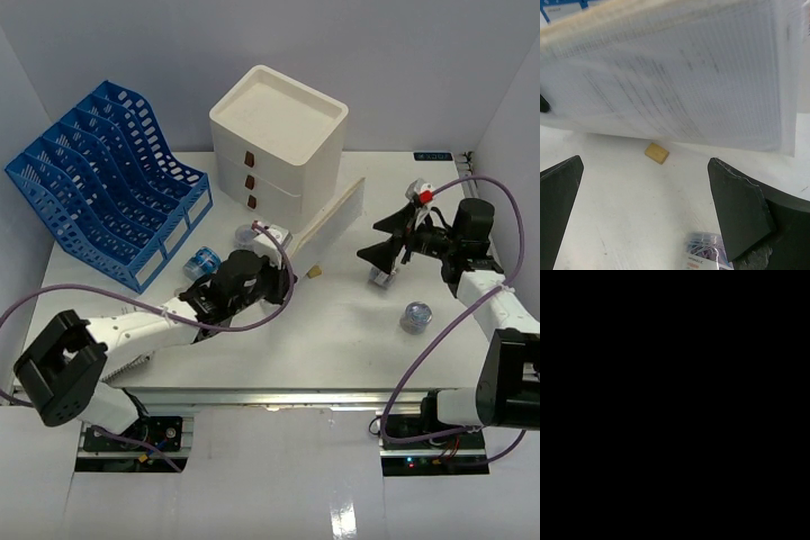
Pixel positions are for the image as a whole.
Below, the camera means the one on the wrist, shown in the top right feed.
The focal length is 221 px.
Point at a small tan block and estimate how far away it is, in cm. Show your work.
Location: (657, 152)
Endpoints: (648, 146), (666, 159)
Size in pixels = √((666 − 648)² + (159 − 146)²) = 22 px
Physical size ≈ 3.5 cm
Distance = focal length × physical size ÷ size in pixels = 221 × 3.5 ÷ 22 = 35.2 cm
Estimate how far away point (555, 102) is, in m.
0.251
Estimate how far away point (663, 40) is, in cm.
15.1
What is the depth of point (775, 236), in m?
0.069
